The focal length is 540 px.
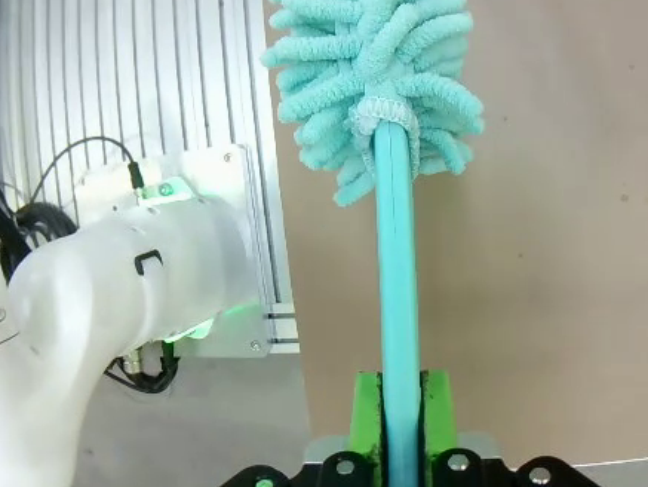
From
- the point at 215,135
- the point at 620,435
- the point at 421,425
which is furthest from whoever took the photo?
the point at 215,135

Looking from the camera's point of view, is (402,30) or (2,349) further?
(2,349)

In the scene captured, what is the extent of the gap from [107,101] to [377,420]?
60.6 centimetres

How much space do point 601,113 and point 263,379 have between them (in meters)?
1.26

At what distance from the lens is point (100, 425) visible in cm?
168.2

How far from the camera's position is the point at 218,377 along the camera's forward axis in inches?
58.84

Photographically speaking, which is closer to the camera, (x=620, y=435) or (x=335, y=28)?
(x=335, y=28)

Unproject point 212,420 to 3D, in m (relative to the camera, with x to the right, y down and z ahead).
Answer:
(-0.339, 0.527, 1.527)

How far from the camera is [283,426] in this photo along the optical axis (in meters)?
1.46

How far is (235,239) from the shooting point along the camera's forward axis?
0.57 meters

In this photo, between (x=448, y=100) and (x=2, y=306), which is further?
(x=2, y=306)

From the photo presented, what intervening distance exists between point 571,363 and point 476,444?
0.32 meters

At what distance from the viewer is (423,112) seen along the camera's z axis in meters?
0.15

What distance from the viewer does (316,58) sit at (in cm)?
15.4

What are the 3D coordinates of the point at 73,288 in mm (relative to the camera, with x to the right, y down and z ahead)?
(-186, 33, 368)

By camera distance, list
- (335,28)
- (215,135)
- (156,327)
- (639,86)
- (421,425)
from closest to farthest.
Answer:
1. (421,425)
2. (335,28)
3. (639,86)
4. (156,327)
5. (215,135)

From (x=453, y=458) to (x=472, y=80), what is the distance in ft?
1.06

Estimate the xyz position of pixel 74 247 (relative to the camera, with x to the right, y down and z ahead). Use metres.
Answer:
(-0.198, 0.003, 0.395)

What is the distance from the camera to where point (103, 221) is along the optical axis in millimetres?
464

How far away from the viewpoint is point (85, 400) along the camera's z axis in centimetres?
34.9

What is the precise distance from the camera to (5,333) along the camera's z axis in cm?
29.6

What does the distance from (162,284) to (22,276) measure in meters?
0.13

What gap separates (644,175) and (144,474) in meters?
1.78
